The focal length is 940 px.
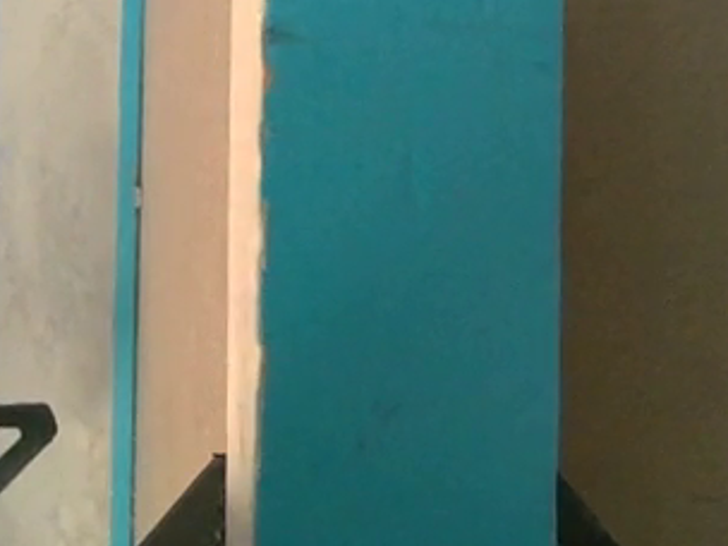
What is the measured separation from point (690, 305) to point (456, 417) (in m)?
0.097

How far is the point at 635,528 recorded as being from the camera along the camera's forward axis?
16.4cm

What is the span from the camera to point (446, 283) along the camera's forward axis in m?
0.066

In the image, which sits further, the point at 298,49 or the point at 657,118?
the point at 657,118

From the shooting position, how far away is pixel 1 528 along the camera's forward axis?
0.659 metres

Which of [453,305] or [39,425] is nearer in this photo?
[453,305]

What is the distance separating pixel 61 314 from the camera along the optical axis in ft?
1.717

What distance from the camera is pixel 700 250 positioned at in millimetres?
149

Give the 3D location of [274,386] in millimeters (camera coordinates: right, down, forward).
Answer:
(-6, 7, 64)

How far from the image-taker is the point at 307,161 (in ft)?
0.206

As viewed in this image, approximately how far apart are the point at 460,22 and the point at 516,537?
3.6cm

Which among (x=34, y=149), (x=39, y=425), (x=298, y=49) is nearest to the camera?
(x=298, y=49)

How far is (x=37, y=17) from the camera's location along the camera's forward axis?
1.858 ft

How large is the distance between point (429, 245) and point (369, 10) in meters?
0.017

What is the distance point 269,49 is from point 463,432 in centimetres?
3.0

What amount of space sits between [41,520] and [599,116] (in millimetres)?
487

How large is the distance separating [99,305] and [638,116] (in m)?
0.353

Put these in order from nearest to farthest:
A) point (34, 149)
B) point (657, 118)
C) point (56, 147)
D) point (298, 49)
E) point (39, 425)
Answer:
point (298, 49)
point (657, 118)
point (39, 425)
point (56, 147)
point (34, 149)

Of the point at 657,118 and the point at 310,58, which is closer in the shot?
the point at 310,58

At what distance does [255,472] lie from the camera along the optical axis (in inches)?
2.54

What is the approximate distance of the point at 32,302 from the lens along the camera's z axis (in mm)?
578

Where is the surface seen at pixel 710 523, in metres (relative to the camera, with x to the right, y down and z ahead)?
(0.054, 0.039, 0.150)

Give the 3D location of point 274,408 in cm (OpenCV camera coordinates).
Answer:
(-0.6, 0.9, 6.4)
